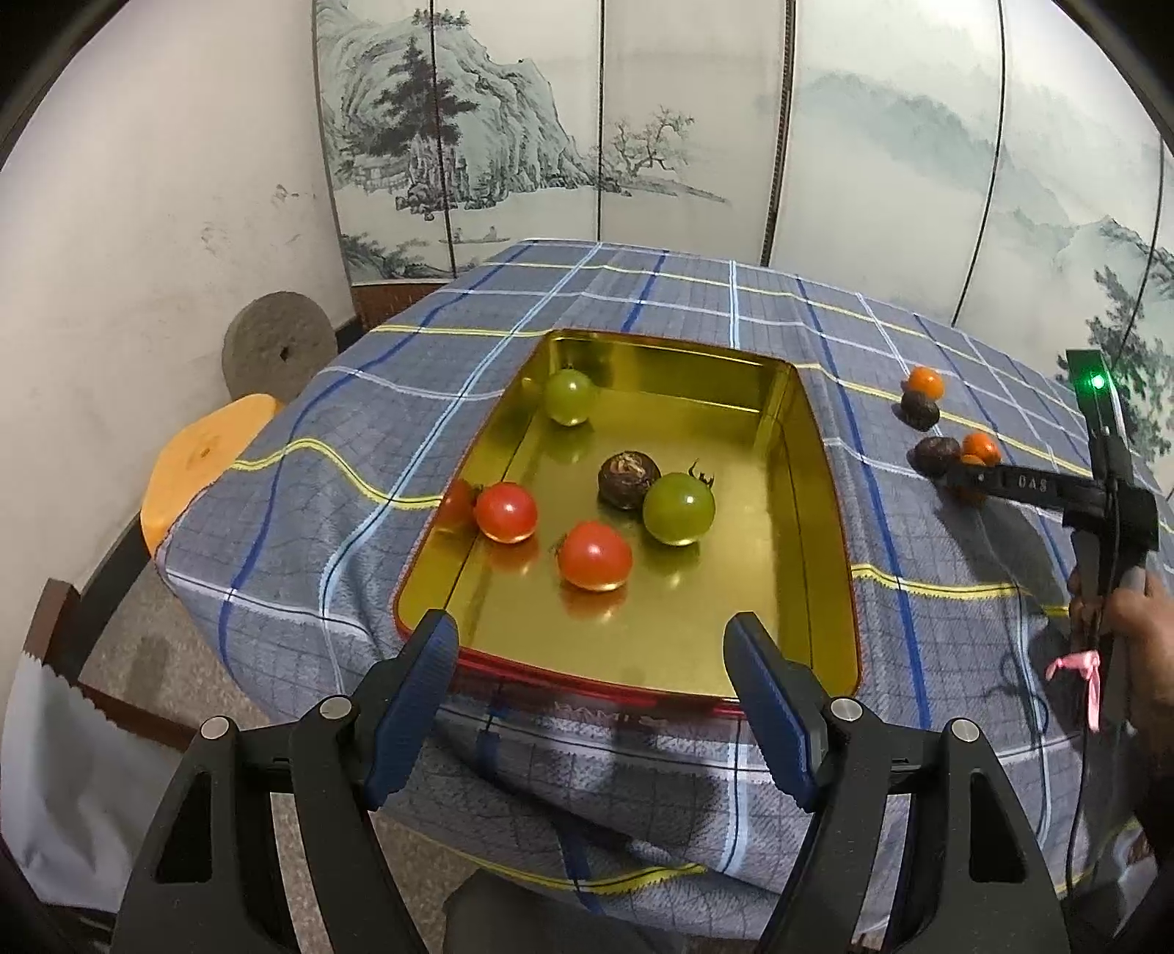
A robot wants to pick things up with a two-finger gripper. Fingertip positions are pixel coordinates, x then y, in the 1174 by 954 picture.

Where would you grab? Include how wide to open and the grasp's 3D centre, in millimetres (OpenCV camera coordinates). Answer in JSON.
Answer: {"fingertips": [[662, 573], [716, 492]], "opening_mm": 65, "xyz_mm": [54, 18, 230]}

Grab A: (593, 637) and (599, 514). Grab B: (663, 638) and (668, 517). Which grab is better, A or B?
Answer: A

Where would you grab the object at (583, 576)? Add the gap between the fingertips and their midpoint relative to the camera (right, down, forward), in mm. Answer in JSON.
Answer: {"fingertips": [[553, 536], [643, 605]], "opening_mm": 59, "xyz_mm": [4, 35, 214]}

